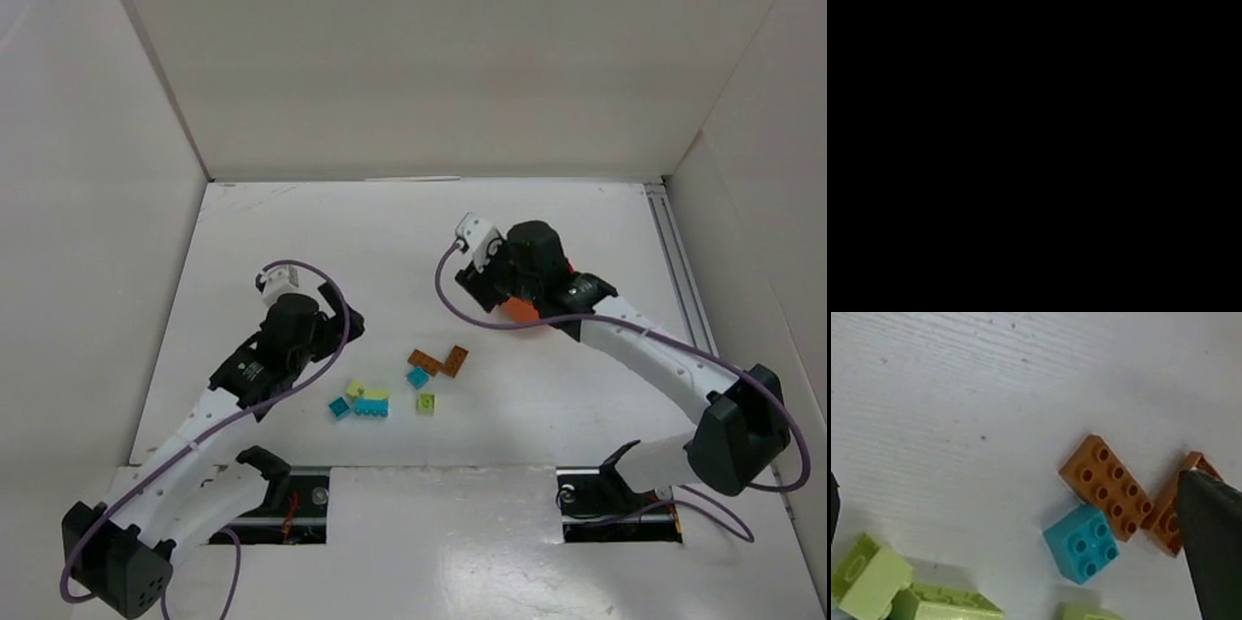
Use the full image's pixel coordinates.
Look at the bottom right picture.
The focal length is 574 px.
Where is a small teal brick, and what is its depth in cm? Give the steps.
Position in the image: (1080, 542)
Edge pixels: (1063, 518), (1101, 570)
Apparent span = sqrt((1101 - 1063)^2 + (570 - 518)^2) = 64 px
Physical span ≈ 3.6 cm
Depth = focal length * physical span / apparent span = 574 * 3.6 / 64 = 32.3 cm
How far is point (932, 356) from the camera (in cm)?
28.9
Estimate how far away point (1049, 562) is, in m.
0.331
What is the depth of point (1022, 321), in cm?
31.2
